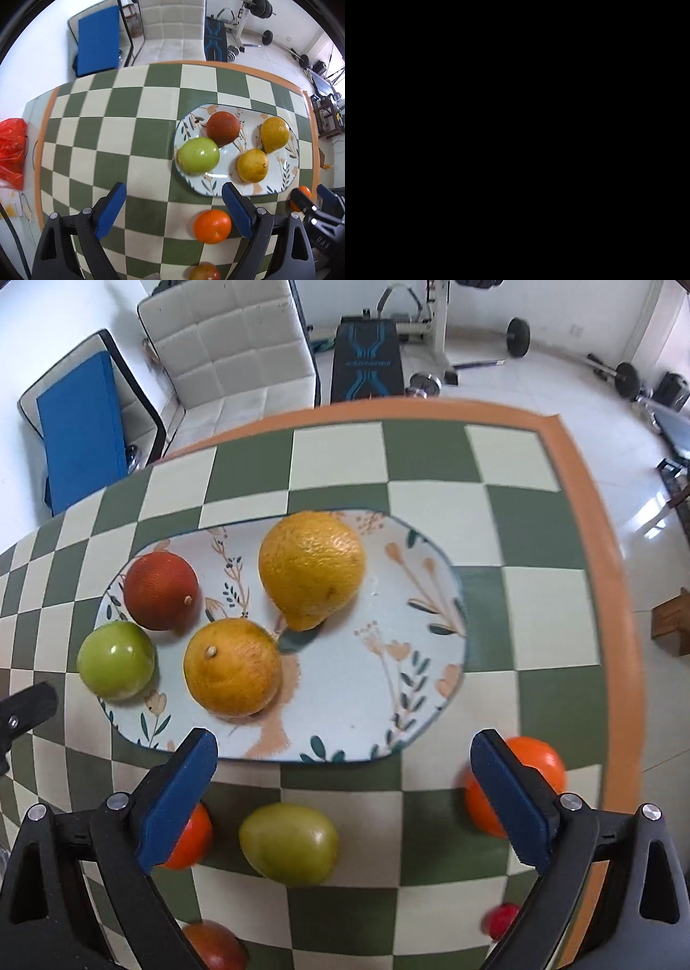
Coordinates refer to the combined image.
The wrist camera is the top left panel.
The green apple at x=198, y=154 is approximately 6.4 cm in width.
